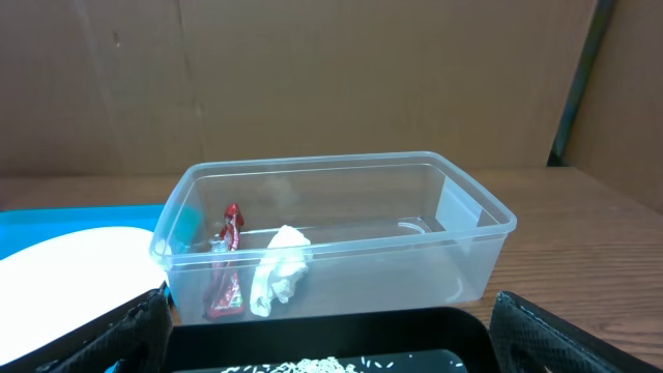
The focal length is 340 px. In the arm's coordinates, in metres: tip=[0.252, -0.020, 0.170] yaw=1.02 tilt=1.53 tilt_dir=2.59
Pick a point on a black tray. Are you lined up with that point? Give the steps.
Black tray: at (332, 337)
Going straight down, the gripper lands: below the picture
Offset right in the picture ~ 0.005 m
Offset up in the picture ~ 0.120 m
Picture right, in the arm's axes = (cos(yaw), sin(yaw)) = (cos(1.02), sin(1.02)) = (0.523, 0.852)
Picture up, in the arm's axes = (-sin(yaw), cos(yaw)) = (-0.852, 0.523)
Move = offset right * picture right + offset up * picture up = 0.005 * (0.523, 0.852) + 0.120 * (-0.852, 0.523) = (-0.100, 0.067) m
Target = tip + move = (0.252, -0.020) + (-0.100, 0.067) = (0.152, 0.047) m
Length of the move = sqrt((-0.100)**2 + 0.067**2) = 0.120 m
Lined up (within 0.02 m)? 0.120 >= 0.02, so no
